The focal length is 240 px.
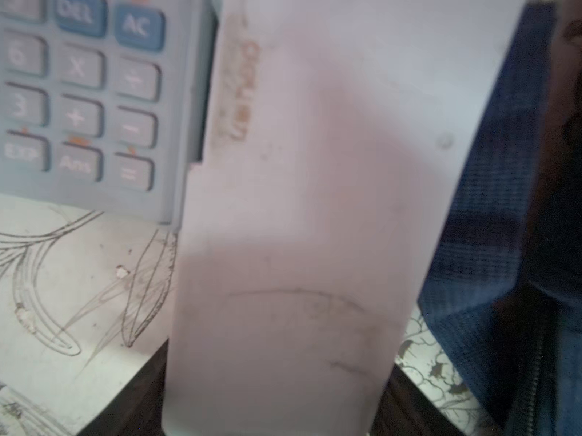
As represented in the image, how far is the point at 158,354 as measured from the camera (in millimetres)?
83

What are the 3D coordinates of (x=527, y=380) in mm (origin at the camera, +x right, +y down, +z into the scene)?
(95, 62, 108)

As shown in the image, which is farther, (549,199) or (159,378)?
(549,199)

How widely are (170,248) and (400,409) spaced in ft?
0.271

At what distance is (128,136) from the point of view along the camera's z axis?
6.1 centimetres

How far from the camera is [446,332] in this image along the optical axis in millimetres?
103

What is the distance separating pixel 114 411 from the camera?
6.1 centimetres

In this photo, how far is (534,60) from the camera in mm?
78

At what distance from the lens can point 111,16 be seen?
0.054m

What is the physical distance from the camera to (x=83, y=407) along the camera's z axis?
96 mm

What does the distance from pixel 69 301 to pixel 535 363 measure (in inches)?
7.16

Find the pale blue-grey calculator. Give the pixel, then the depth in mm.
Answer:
(47,94), 56 mm

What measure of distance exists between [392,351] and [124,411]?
0.238 ft

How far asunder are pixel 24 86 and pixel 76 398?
0.110 meters

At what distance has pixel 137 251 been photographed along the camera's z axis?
82 mm

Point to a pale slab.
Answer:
(293, 225)

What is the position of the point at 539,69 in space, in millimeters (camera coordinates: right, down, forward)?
(74, -41, 78)

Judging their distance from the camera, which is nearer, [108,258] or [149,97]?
[149,97]

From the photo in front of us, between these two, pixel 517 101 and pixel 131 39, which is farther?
pixel 517 101
